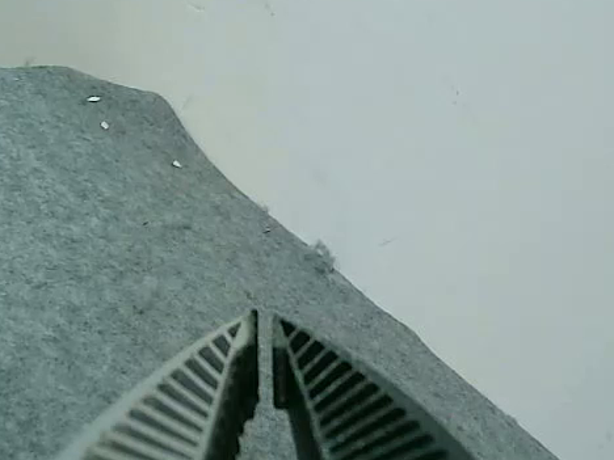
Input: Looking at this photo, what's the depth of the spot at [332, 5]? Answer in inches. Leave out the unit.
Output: 19.8
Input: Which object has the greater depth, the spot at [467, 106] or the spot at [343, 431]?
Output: spot at [467, 106]
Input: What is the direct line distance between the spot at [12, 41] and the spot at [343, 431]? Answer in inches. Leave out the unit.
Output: 25.8
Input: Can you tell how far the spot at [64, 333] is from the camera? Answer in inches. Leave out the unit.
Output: 11.0
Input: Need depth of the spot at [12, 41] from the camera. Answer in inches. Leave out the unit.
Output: 24.7
